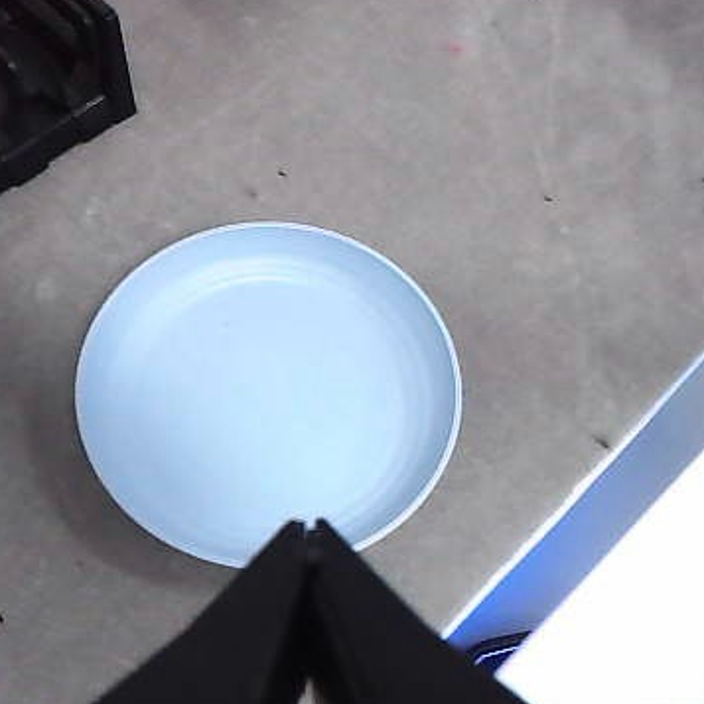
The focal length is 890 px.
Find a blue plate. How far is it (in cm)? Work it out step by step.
Position in the image: (267, 367)
Edge pixels: (77, 419), (455, 362)
Apparent size = √((455 - 77)² + (419 - 362)²) = 382 px
Physical size ≈ 19.8 cm
Distance = focal length · physical size / apparent size = 890 · 19.8 / 382 = 46.1 cm
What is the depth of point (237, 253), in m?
0.51
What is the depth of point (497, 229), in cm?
54.1
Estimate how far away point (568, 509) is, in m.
0.47
